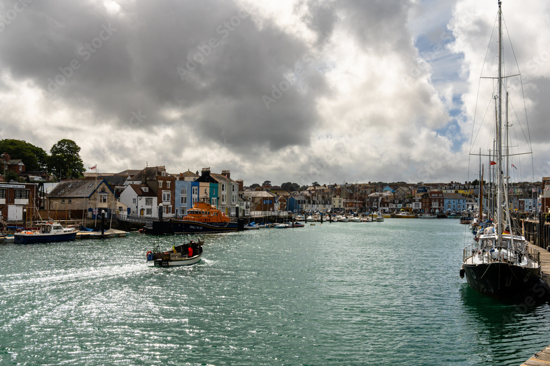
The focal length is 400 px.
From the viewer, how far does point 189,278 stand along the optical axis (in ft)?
97.2

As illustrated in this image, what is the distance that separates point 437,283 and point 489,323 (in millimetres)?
10622

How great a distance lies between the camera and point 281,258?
140ft

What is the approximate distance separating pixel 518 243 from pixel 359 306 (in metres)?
12.0

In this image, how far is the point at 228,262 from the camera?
38207 mm

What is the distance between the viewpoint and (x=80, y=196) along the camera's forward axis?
75.6 meters

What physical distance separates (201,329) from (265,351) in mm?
3743

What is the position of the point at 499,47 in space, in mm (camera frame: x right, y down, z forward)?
(16486, -9987, 29902)

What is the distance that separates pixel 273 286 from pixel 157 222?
44534 mm

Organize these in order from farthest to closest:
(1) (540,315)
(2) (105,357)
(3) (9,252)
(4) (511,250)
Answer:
1. (3) (9,252)
2. (4) (511,250)
3. (1) (540,315)
4. (2) (105,357)

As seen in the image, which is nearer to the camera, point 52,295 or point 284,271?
point 52,295

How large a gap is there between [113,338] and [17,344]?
12.0 ft

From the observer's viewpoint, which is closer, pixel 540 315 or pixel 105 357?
pixel 105 357

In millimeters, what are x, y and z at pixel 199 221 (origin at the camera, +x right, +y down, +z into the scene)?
(-14548, 7304, 75170)

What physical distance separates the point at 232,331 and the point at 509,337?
1244 cm

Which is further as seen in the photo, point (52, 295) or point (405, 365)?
point (52, 295)

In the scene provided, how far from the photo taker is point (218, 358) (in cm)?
1498

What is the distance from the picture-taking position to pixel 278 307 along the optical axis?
883 inches

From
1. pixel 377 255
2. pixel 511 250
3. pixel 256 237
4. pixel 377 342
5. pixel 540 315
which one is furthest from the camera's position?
pixel 256 237

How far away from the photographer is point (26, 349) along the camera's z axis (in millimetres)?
15115

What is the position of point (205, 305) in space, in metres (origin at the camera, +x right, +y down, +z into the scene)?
(-3.89, 6.85, 22.14)

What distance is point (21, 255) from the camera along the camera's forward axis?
3861 centimetres

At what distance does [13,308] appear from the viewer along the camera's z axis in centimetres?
2020
